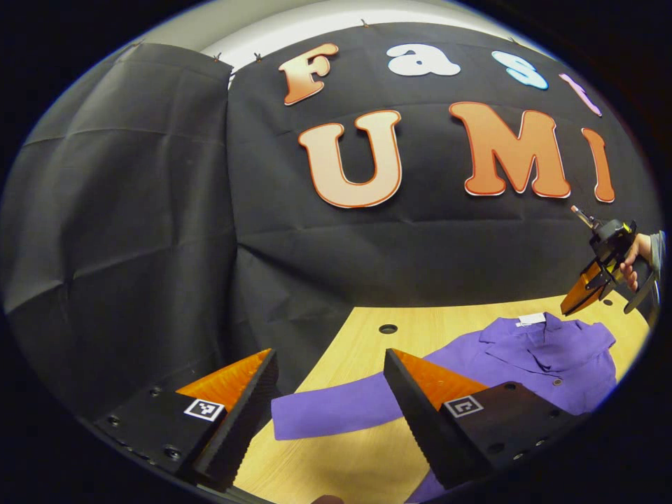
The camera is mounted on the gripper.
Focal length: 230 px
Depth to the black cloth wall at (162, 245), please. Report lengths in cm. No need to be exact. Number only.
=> 51
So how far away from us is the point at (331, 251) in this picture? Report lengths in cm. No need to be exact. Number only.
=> 76
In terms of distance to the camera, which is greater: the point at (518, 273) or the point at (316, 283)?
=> point at (316, 283)
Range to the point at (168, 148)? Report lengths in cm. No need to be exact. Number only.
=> 48
